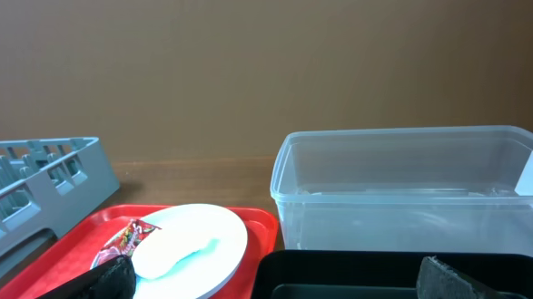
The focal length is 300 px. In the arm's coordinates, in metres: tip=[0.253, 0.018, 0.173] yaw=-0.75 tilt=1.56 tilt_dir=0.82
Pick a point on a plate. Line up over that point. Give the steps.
Plate: pixel (202, 272)
Where the gripper would land: below the image
Offset right in the image: about -0.100 m
Offset up in the image: about 0.183 m
Image right, in the arm's axes = (cos(yaw), sin(yaw)) = (cos(-0.75), sin(-0.75)) = (0.732, -0.682)
Image up, in the arm's axes = (-sin(yaw), cos(yaw)) = (0.682, 0.732)
Move = offset right * image right + offset up * image up = -0.100 * (0.732, -0.682) + 0.183 * (0.682, 0.732) = (0.052, 0.202) m
New position = tip + move = (0.253, 0.018) + (0.052, 0.202) = (0.305, 0.220) m
Length of the move = sqrt(0.052^2 + 0.202^2) = 0.209 m
Already lined up (within 0.02 m)? 0.209 >= 0.02, so no
